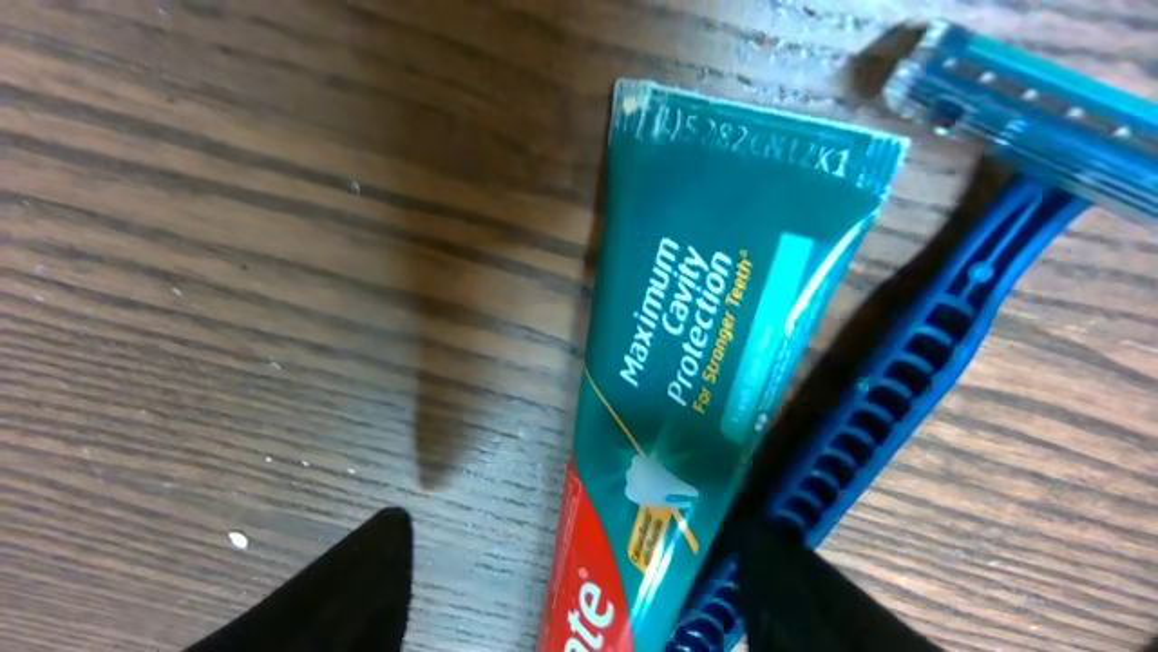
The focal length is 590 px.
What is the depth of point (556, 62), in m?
0.075
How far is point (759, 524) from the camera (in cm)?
8.8
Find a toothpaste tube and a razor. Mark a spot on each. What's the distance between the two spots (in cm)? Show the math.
Toothpaste tube: at (749, 187), depth ≈ 7.1 cm
Razor: at (1068, 127), depth ≈ 6.6 cm
Gap in the image plane ≈ 3.5 cm
Depth gap = 7.1 − 6.6 = 0.5 cm
Distance = √(gap in the image plane² + depth gap²) = √(3.5² + 0.5²) = 3.5 cm
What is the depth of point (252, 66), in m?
0.076
